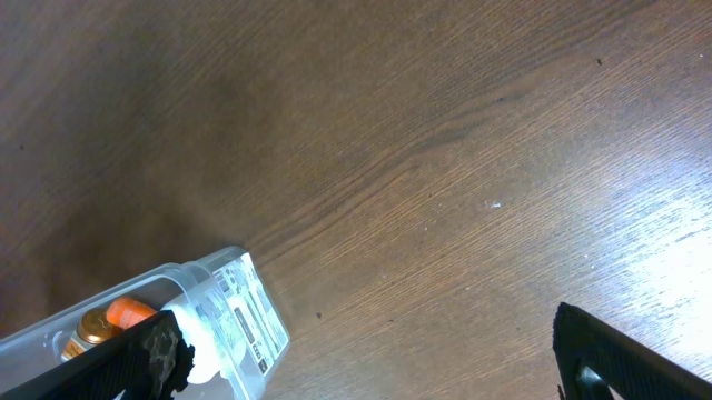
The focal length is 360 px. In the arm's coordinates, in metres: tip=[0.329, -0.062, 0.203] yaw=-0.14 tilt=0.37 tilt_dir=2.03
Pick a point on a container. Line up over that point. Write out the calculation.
Container: pixel (218, 282)
Going straight down, the gripper lands at: (408, 209)
Error right in the image ~ -0.139 m
Error up in the image ~ -0.053 m
Image right, in the arm's axes = (cos(yaw), sin(yaw)) = (cos(-0.14), sin(-0.14)) = (0.990, -0.140)
Image up, in the arm's axes = (-sin(yaw), cos(yaw)) = (0.140, 0.990)
Move = error right * image right + error up * image up = -0.139 * (0.990, -0.140) + (-0.053) * (0.140, 0.990) = (-0.145, -0.033) m
Target = tip + move = (0.329, -0.062) + (-0.145, -0.033) = (0.184, -0.095) m
Distance to move = sqrt((-0.145)**2 + (-0.033)**2) = 0.149 m
Lined up before moving (within 0.02 m)? 0.149 >= 0.02, so no
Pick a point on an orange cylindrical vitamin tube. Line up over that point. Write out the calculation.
Orange cylindrical vitamin tube: pixel (127, 311)
Going straight down, the gripper lands at: (408, 209)
Error right in the image ~ -0.266 m
Error up in the image ~ -0.106 m
Image right, in the arm's axes = (cos(yaw), sin(yaw)) = (cos(-0.14), sin(-0.14)) = (0.990, -0.140)
Image up, in the arm's axes = (-sin(yaw), cos(yaw)) = (0.140, 0.990)
Move = error right * image right + error up * image up = -0.266 * (0.990, -0.140) + (-0.106) * (0.140, 0.990) = (-0.278, -0.068) m
Target = tip + move = (0.329, -0.062) + (-0.278, -0.068) = (0.051, -0.130) m
Distance to move = sqrt((-0.278)**2 + (-0.068)**2) = 0.286 m
Lined up before moving (within 0.02 m)? 0.286 >= 0.02, so no
